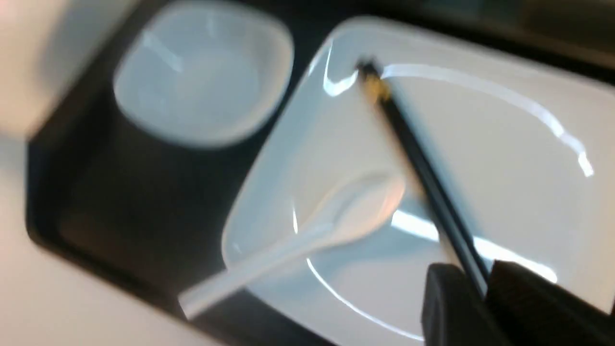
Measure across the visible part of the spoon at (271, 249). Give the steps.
True size: about 17.6 cm
Edge pixels: (179, 294), (404, 186)
Size in pixels = sqrt((404 - 179)^2 + (294 - 186)^2) = 250 px
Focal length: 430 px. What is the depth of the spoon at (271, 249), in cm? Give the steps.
Distance = focal length * true size / size in pixels = 430 * 17.6 / 250 = 30.3 cm
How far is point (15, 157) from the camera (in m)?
0.339
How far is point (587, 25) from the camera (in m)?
0.335
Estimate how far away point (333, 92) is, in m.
0.337
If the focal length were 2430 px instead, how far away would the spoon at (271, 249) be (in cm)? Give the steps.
Distance = focal length * true size / size in pixels = 2430 * 17.6 / 250 = 171.1 cm
